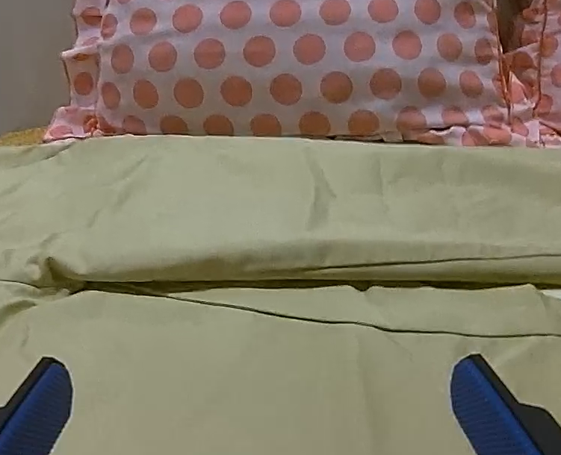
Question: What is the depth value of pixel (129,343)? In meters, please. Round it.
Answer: 0.20m.

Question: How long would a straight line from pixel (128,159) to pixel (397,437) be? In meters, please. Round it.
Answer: 0.31m.

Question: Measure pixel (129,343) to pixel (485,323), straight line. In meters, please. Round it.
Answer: 0.17m.

